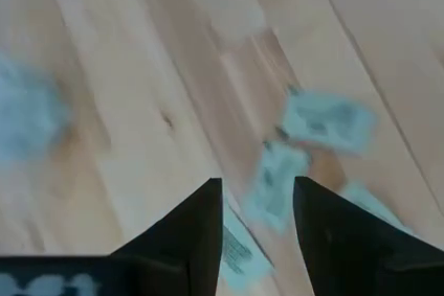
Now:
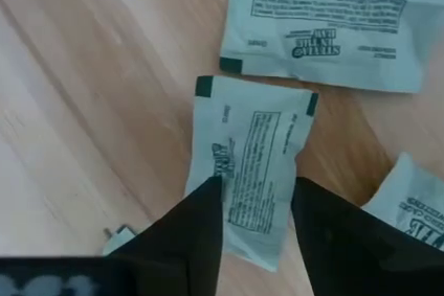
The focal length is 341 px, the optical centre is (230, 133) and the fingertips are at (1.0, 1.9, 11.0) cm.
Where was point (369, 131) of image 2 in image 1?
[339, 167]
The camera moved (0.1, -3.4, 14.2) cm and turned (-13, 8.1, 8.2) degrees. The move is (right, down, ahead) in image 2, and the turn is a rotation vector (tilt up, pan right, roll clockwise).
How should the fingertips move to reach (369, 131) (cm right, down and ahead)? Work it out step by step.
In image 1: (339, 167)
Lens distortion: small
Corrected for the turn = (339, 167) rotated by (13, -8.1, -8.2) degrees = (287, 77)
Shift in x = 287 − 369 = -82 px
Pixels from centre = 287 − 230 = 57 px
Depth = (focal length × move right − pixels from centre × move ahead) / shift = (341 × 0.1 − 57 × 14.2) / (-82) = (34.1 − 809.4) / (-82) = -775.3 / (-82) = 9.5 cm
Right of the camera = (x − centre x) × depth / focal length = (369 − 230) × 9.5 / 341 = 3.9 cm
Down from the camera = (y − centre y) × depth / focal length = (131 − 133) × 9.5 / 341 = -0.1 cm
From the fingertips = (right, down, depth) − fingertips = (3.9, -0.1, 9.5) − (1.0, 1.9, 11.0) = (2.9, -2.0, -1.5) cm
If I closed now, would that point be between the fingertips? no
